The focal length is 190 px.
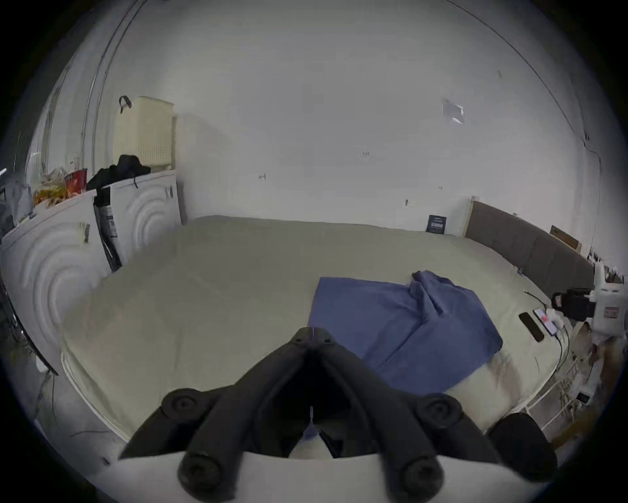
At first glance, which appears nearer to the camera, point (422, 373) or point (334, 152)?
point (422, 373)

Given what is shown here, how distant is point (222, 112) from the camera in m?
0.89

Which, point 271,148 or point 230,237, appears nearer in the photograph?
point 230,237

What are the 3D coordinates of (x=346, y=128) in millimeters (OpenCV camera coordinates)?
(200, -764, 966)

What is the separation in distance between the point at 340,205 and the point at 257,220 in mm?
540

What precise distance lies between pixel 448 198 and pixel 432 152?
0.38 metres

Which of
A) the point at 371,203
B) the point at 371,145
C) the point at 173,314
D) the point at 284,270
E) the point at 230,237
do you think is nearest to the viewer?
the point at 173,314

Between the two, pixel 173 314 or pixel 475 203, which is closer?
pixel 173 314

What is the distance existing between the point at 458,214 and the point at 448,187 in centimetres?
25.5

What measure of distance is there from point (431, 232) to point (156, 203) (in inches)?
74.15

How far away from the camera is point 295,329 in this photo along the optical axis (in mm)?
380

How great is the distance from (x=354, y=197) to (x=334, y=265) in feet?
2.23

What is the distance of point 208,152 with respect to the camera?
1.01 metres

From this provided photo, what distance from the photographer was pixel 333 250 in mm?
766

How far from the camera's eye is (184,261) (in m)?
0.57

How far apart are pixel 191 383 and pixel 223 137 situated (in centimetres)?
129.1

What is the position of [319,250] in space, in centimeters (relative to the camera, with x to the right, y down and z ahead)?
(2.0, -0.7, 75.5)

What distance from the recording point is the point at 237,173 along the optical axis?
108.1cm

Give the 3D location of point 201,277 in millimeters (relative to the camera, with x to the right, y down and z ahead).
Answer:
(-351, 77, 506)

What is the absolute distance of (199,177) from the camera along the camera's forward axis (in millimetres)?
1076

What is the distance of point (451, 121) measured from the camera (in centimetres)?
87.5

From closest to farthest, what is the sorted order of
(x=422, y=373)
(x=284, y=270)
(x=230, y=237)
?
1. (x=422, y=373)
2. (x=284, y=270)
3. (x=230, y=237)

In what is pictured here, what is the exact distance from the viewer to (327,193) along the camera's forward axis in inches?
45.16
